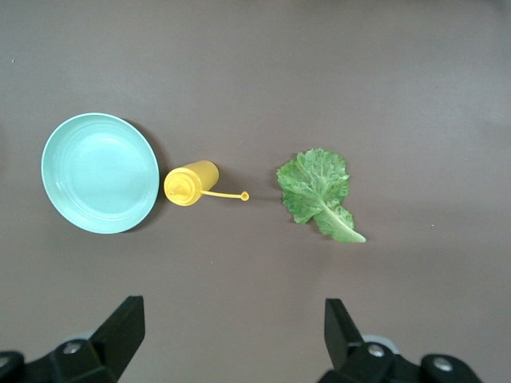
Does the mint-green plate fit in 0.1 meters of space side to side?
No.
When you look at this photo, can you tell me which of the two, the yellow squeeze bottle or the green lettuce leaf, is positioned farther away from the camera that took it?
green lettuce leaf
What is the distance between the camera and the mint-green plate, in meters?
0.521
